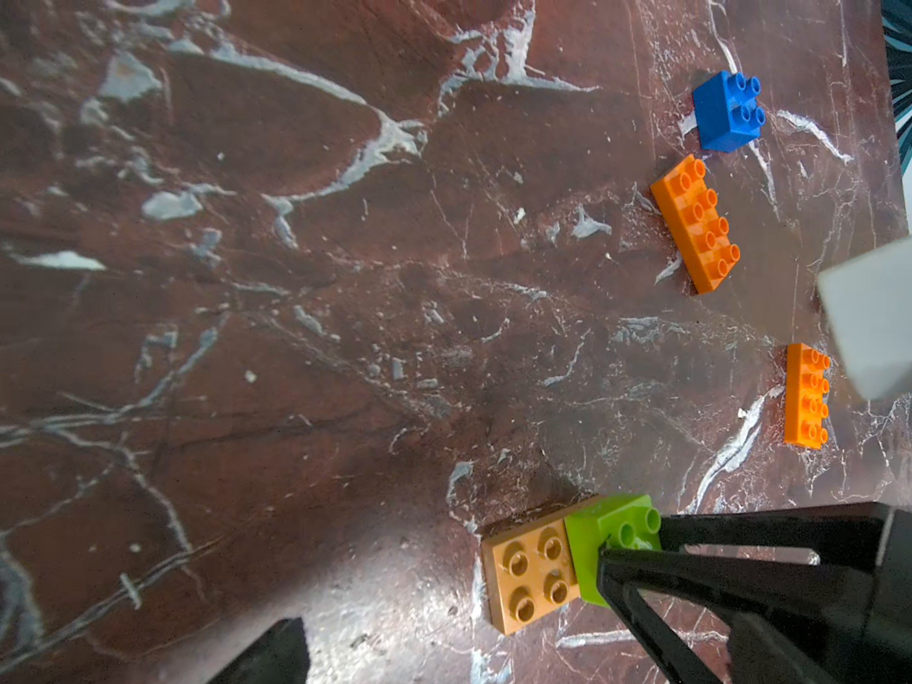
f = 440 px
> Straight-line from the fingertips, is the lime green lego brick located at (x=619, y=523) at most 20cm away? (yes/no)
Yes
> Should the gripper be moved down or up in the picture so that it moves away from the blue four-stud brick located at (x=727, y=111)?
Down
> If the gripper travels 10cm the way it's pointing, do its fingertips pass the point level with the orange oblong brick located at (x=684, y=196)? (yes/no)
No
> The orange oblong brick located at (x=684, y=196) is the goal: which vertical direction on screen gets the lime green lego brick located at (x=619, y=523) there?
Up
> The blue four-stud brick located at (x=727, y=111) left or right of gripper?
Right
